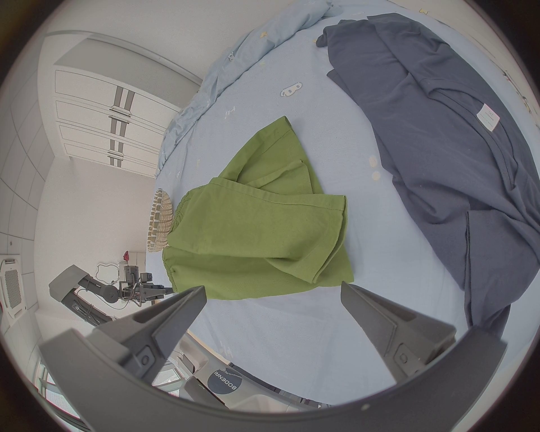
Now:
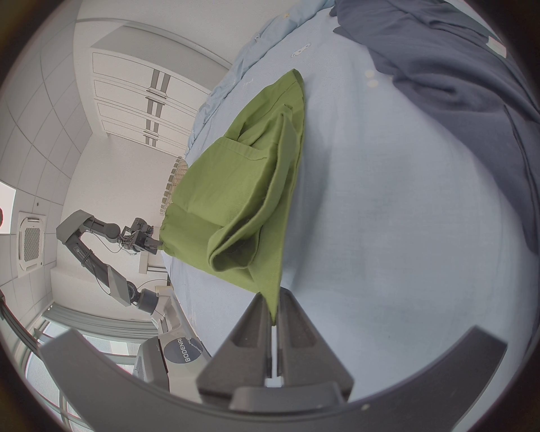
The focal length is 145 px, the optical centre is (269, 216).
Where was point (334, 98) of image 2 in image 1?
[345, 181]
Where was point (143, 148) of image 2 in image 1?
[108, 170]
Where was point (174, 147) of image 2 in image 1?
[141, 166]
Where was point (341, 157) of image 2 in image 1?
[354, 240]
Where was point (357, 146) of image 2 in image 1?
[364, 233]
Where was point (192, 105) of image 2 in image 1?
[158, 122]
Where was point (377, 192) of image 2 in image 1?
[376, 266]
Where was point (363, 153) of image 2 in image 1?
[369, 240]
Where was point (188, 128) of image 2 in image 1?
[154, 145]
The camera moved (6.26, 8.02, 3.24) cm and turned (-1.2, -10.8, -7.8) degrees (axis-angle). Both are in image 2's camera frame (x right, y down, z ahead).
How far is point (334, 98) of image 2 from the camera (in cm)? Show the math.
In image 1: (345, 181)
Lens distortion: too large to triangulate
Depth ≈ 10.6 cm
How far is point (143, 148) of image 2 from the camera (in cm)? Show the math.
In image 1: (108, 170)
Lens distortion: too large to triangulate
Depth ≈ 180.9 cm
